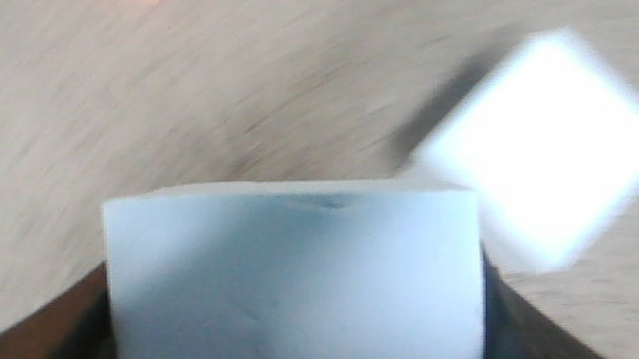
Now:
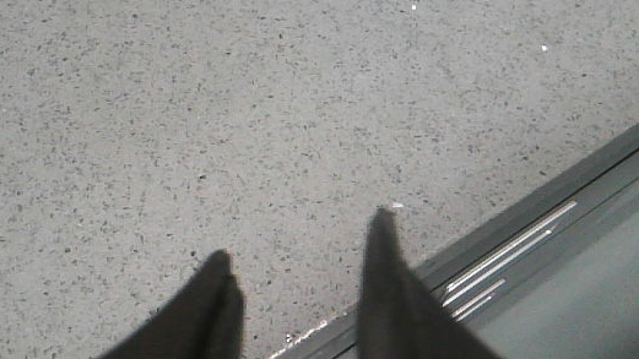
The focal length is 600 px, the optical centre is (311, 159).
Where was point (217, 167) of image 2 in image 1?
out of view
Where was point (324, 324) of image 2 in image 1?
out of view
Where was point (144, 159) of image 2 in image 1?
out of view
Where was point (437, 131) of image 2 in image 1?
out of view
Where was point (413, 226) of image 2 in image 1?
out of view
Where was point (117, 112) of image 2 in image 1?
out of view
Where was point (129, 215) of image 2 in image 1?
out of view
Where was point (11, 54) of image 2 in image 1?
out of view
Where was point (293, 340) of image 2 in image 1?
out of view
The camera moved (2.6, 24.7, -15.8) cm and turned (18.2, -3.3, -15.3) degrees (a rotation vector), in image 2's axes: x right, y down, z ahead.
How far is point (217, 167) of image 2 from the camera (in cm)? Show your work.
Match in image 1: out of view, so can't triangulate
Depth ≈ 31.7 cm
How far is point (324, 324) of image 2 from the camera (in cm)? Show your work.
Match in image 1: out of view, so can't triangulate
Depth ≈ 27.7 cm
